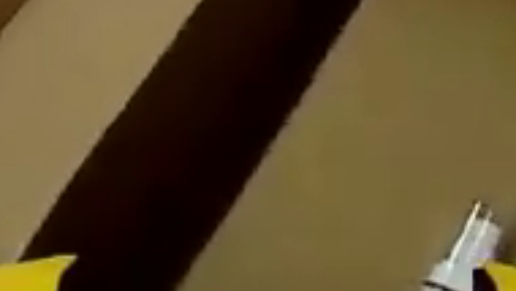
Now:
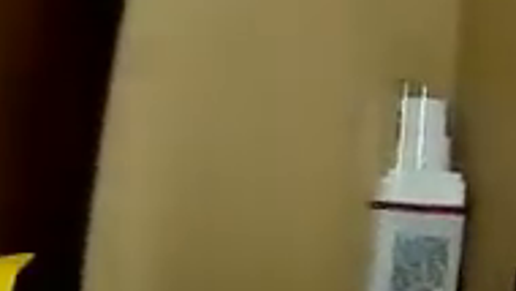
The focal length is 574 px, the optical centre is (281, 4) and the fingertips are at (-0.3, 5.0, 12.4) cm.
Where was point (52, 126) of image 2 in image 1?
[215, 160]
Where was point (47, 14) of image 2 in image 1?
[245, 83]
